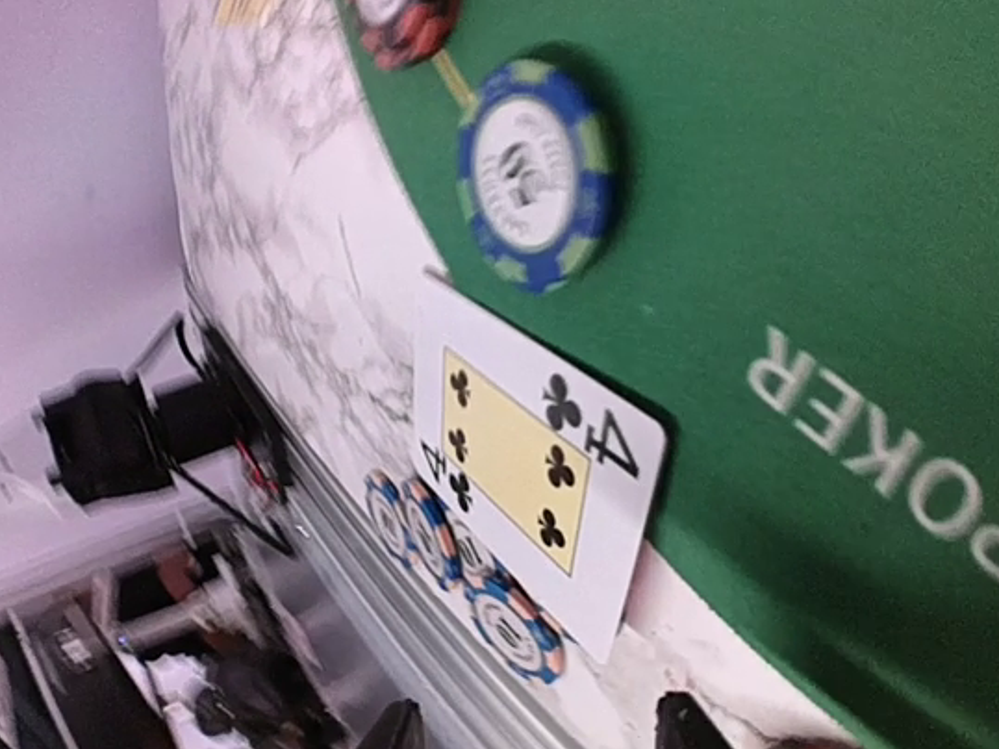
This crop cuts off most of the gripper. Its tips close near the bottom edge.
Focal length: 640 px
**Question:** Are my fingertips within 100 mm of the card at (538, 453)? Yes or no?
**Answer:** yes

